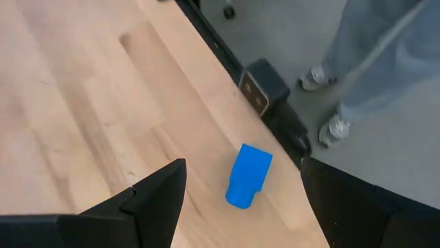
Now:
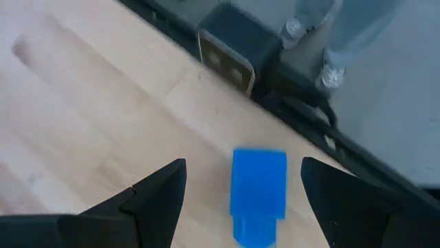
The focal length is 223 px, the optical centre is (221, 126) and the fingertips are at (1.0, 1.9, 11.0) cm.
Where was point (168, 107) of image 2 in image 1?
[206, 106]
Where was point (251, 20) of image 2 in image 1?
[278, 76]
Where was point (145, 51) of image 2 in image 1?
[203, 66]
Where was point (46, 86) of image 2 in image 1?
[134, 69]
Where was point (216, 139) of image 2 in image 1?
[231, 136]
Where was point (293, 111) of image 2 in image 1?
[286, 135]
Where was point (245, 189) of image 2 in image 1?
[242, 168]
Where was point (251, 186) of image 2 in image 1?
[246, 167]
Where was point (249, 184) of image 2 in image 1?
[245, 166]
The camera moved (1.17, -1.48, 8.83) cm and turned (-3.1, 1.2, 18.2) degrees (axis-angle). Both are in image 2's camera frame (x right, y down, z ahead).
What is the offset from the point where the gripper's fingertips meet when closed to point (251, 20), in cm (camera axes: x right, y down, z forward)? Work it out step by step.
Match in image 1: (278, 76)
Lens distortion: small
Without the rotation = (278, 76) rotated by (3.1, -1.2, -18.2) degrees = (253, 49)
Parallax in y = 49 − 20 = 29 px
Pixels from centre = 49 − 126 = -77 px
Depth = (focal length × move down − pixels from centre × move ahead) / parallax = (223 × (-1.48) − (-77) × 8.83) / 29 = (-330.04 − (-679.91)) / 29 = 349.87 / 29 = 12.1 cm
Right of the camera = (x − centre x) × depth / focal length = (251 − 221) × 12.1 / 223 = 1.6 cm
Down from the camera = (y − centre y) × depth / focal length = (20 − 126) × 12.1 / 223 = -5.8 cm
From the fingertips = (right, down, depth) − fingertips = (1.6, -5.8, 12.1) − (1.0, 1.9, 11.0) = (0.6, -7.7, 1.1) cm
Between the fingers? no
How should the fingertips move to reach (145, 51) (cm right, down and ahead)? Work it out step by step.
Match in image 1: (203, 66)
Lens distortion: small
Without the rotation = (203, 66) rotated by (3.1, -1.2, -18.2) degrees = (178, 62)
Parallax in x = 178 − 145 = 33 px
Pixels from centre = 178 − 221 = -43 px
Depth = (focal length × move right − pixels from centre × move ahead) / parallax = (223 × 1.17 − (-43) × 8.83) / 33 = (260.91 − (-379.69)) / 33 = 640.6 / 33 = 19.4 cm
Right of the camera = (x − centre x) × depth / focal length = (145 − 221) × 19.4 / 223 = -6.6 cm
Down from the camera = (y − centre y) × depth / focal length = (51 − 126) × 19.4 / 223 = -6.5 cm
From the fingertips = (right, down, depth) − fingertips = (-6.6, -6.5, 19.4) − (1.0, 1.9, 11.0) = (-7.6, -8.4, 8.4) cm
Between the fingers? no
